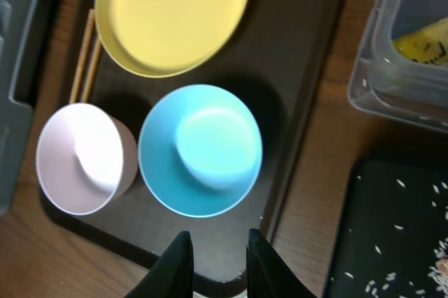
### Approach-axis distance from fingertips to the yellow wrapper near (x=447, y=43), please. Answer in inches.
6.0 inches

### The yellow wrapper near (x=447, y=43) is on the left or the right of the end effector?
Right

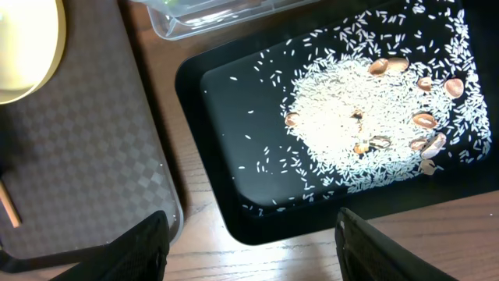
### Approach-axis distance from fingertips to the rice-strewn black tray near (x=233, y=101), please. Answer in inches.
7.2 inches

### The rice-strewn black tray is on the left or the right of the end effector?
Left

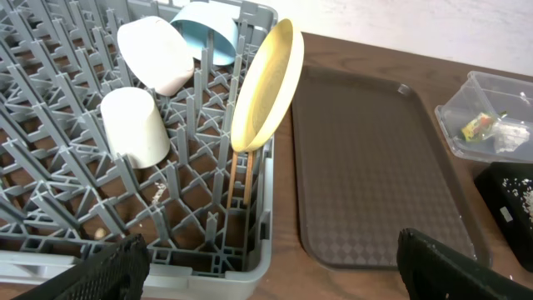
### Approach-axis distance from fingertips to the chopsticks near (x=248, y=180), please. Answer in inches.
10.2 inches

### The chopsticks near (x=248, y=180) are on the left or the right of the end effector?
Left

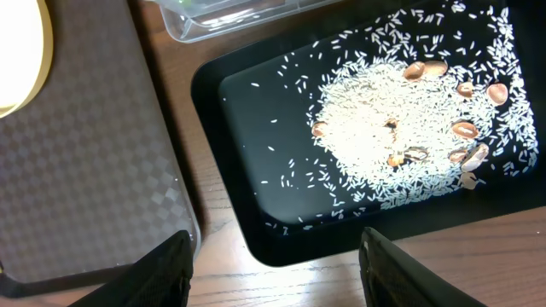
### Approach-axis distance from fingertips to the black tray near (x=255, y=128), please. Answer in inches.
7.0 inches

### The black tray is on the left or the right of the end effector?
Left

